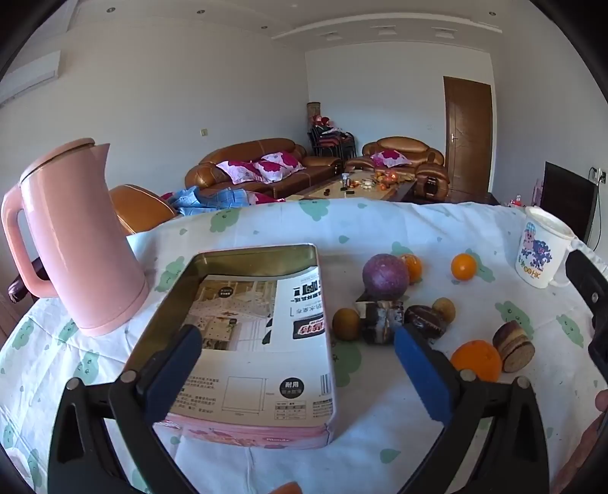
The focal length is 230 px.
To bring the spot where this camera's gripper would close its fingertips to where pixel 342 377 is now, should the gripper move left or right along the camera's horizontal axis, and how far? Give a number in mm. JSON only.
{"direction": "right", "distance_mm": 37}

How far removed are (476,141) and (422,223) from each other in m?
4.27

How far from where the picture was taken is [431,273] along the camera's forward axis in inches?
10.57

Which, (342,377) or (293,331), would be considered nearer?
(342,377)

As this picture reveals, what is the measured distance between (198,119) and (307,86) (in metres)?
2.67

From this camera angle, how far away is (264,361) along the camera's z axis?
7.29 inches

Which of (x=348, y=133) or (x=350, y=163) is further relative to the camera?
(x=348, y=133)

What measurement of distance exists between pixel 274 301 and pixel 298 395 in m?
0.12

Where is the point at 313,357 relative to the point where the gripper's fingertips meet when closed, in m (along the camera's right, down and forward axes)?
(0.014, 0.047, 0.053)

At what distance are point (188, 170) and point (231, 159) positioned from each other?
0.53 m

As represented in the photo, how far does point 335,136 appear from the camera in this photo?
351.7 centimetres

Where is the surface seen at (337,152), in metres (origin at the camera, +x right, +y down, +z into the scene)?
(0.673, -1.809, 3.600)

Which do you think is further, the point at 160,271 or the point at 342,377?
the point at 160,271

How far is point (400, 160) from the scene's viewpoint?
294.3cm

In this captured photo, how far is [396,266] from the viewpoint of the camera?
215mm

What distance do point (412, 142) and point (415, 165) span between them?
53.3cm

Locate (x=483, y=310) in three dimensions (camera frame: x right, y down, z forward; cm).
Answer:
(21.1, 5.7, 19.7)

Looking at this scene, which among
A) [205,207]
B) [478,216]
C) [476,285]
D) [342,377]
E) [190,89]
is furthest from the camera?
[190,89]

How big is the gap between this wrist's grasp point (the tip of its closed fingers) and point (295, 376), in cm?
7.1

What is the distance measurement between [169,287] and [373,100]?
4440mm

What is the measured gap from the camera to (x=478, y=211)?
296 millimetres

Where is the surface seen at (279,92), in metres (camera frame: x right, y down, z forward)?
(-0.300, -2.813, 3.165)

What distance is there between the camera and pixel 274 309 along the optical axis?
242 millimetres

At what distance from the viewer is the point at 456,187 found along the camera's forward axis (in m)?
3.33

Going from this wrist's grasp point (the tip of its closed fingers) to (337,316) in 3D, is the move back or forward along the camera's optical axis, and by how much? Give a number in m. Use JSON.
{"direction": "forward", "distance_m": 0.071}

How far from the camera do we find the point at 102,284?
20.6cm

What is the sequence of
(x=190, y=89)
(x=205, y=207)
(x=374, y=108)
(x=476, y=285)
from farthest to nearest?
(x=374, y=108) → (x=190, y=89) → (x=205, y=207) → (x=476, y=285)
